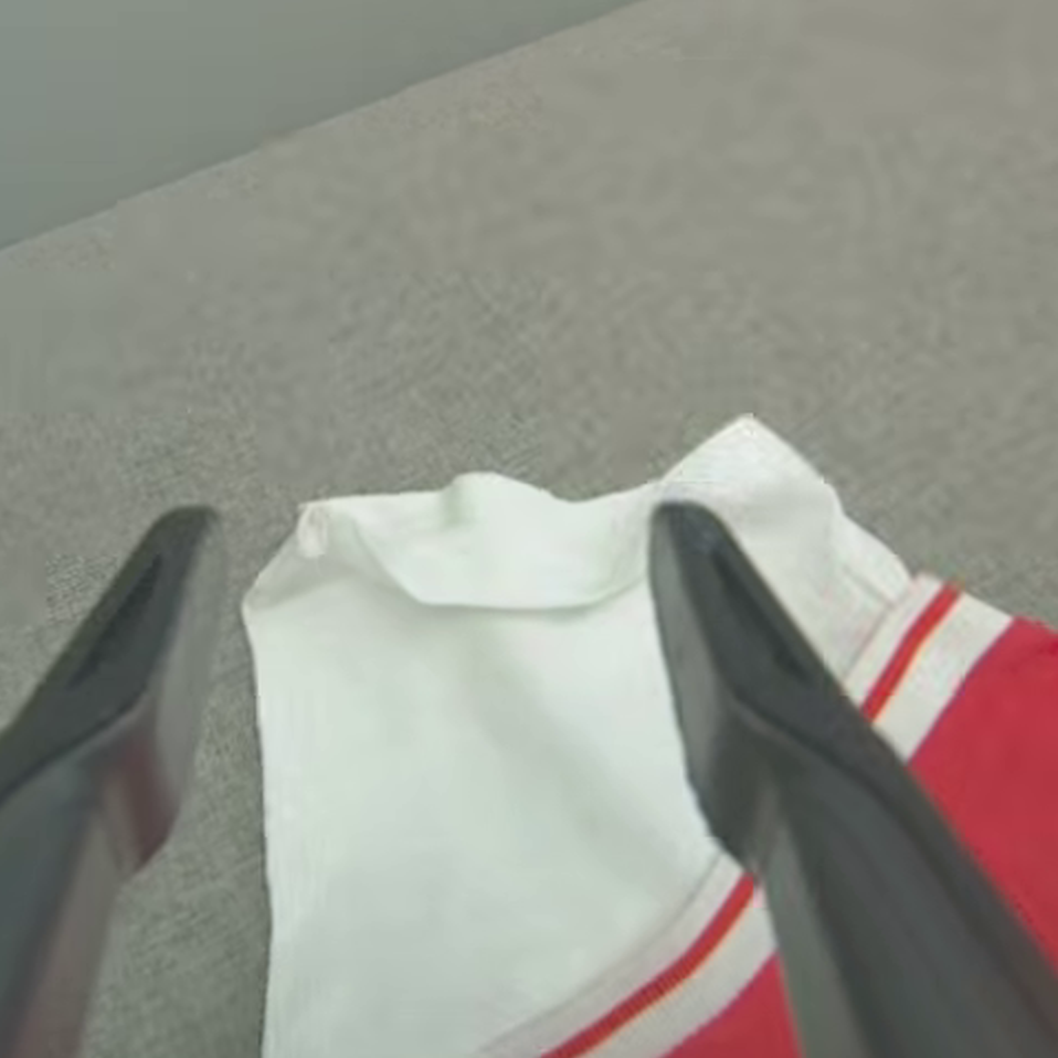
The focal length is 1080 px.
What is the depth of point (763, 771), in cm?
7.7
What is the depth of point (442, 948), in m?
0.178
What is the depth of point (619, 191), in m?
0.289
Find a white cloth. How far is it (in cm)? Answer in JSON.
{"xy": [482, 829], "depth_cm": 18.6}
